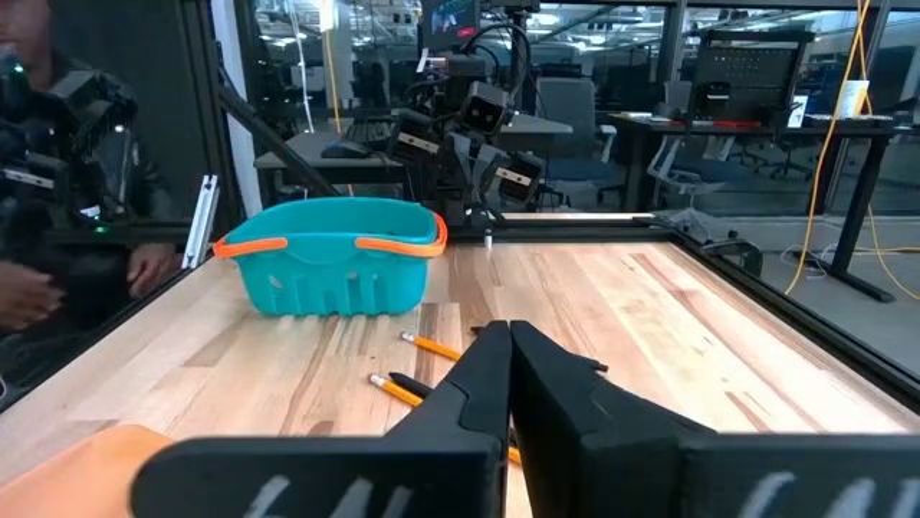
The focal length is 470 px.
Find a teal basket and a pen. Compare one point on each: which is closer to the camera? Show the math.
Teal basket: at (331, 253), depth ≈ 46.0 cm
Pen: at (410, 383), depth ≈ 40.2 cm
Depths: 40.2 < 46.0
Answer: pen
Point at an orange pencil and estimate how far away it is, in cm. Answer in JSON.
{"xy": [378, 380], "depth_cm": 40.6}
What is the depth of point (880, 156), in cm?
263.8
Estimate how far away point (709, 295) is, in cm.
58.6
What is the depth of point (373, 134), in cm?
124.7
